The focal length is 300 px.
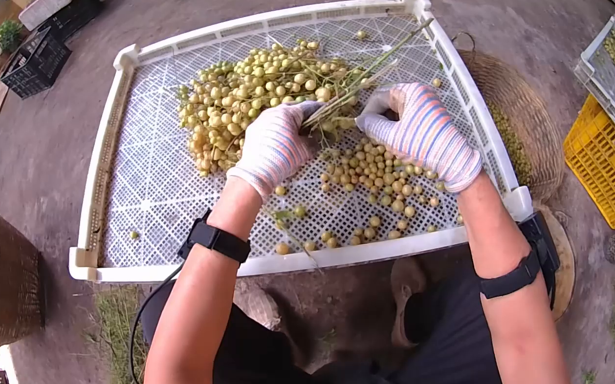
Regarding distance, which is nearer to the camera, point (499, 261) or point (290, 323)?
point (499, 261)

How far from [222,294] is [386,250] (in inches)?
9.16

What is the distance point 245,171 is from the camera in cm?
30.7

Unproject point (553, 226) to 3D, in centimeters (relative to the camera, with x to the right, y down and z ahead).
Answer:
(59.5, 8.3, 53.9)

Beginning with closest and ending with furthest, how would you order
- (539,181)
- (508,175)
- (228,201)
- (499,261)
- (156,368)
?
(156,368) → (499,261) → (228,201) → (508,175) → (539,181)

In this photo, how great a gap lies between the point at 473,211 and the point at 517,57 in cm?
117.4

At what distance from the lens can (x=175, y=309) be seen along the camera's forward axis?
0.25 metres

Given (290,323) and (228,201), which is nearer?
(228,201)

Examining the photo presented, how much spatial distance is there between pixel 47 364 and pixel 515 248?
1.31 metres

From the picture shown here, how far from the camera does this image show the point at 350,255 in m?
0.41

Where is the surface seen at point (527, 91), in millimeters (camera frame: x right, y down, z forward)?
(697, -310, 717)

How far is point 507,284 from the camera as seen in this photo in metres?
0.24

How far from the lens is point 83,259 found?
0.41 metres

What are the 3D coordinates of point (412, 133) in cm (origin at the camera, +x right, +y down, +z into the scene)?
(9.5, -5.2, 25.7)

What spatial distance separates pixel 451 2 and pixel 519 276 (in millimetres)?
1395

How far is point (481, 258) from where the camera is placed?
0.26 meters

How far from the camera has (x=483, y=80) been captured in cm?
80.0

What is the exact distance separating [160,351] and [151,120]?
1.658 feet

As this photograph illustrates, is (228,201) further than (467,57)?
No

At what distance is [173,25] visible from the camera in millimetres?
1189

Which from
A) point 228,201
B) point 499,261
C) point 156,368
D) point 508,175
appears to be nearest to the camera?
point 156,368

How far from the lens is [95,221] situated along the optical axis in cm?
47.8

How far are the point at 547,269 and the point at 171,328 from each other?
40.1 centimetres
